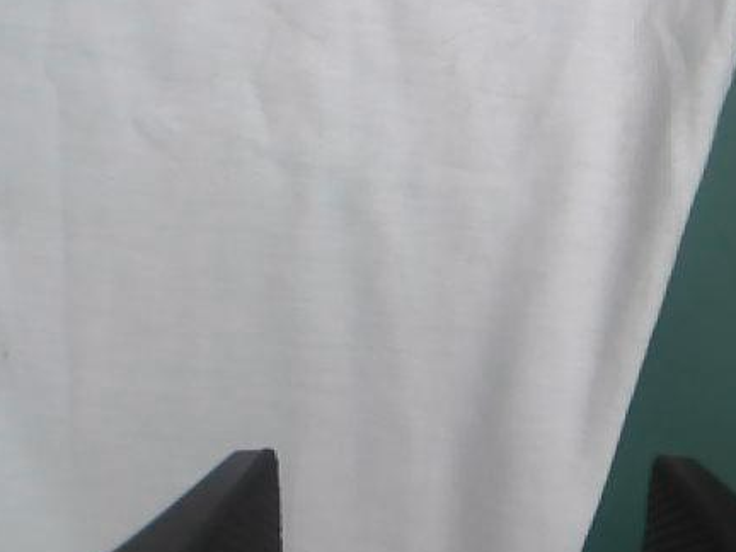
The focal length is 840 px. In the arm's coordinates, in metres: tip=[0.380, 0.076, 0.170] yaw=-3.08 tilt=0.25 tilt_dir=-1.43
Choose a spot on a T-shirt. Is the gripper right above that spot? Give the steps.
T-shirt: at (331, 195)
Spot straight below the gripper: (464, 383)
Error right in the picture ~ -0.033 m
Error up in the picture ~ 0.046 m
Picture right, in the arm's axes = (cos(yaw), sin(yaw)) = (cos(-3.08), sin(-3.08)) = (-0.998, -0.062)
Picture up, in the arm's axes = (-sin(yaw), cos(yaw)) = (0.062, -0.998)
Move = error right * picture right + error up * picture up = -0.033 * (-0.998, -0.062) + 0.046 * (0.062, -0.998) = (0.036, -0.044) m
Goal = tip + move = (0.380, 0.076) + (0.036, -0.044) = (0.416, 0.032) m
Length of the move = sqrt(0.036**2 + (-0.044)**2) = 0.057 m
Lined up (within 0.02 m)? 0.057 >= 0.02, so no
